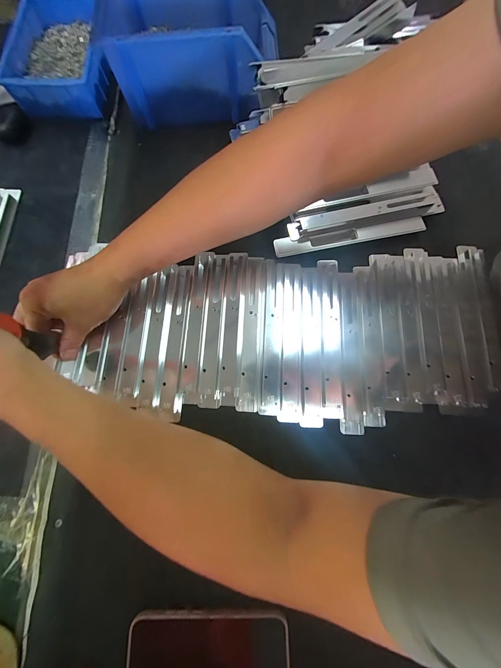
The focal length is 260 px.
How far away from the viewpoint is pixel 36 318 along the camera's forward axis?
0.271 m

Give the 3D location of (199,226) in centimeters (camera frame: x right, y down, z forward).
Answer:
(-5.3, -11.2, 26.6)

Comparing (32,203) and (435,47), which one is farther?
(32,203)

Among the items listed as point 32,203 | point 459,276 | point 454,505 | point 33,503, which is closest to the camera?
point 454,505

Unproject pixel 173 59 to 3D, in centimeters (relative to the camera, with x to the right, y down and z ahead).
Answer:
(-10.0, -35.8, 33.6)

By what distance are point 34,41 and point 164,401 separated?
62.5cm

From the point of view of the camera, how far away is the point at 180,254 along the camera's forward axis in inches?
11.32

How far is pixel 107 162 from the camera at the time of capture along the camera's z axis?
0.412m

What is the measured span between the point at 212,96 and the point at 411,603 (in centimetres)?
56.9

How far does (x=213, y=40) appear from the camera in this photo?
319 mm

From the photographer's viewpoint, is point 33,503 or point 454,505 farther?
point 33,503

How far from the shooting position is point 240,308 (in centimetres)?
33.9

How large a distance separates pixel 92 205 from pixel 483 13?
44.9cm

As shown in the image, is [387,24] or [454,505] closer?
[454,505]

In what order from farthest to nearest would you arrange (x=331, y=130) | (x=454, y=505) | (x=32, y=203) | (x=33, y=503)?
(x=32, y=203) > (x=33, y=503) > (x=331, y=130) > (x=454, y=505)

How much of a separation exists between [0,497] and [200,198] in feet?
1.351

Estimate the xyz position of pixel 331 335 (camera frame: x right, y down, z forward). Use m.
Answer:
(0.103, 0.002, 0.329)

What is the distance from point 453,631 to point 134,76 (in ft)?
1.954

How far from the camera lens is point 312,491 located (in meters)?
0.209

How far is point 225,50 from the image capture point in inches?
12.95

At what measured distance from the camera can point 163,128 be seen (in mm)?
417

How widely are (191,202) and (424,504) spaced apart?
1.013 ft

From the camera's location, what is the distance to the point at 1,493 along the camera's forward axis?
305 millimetres
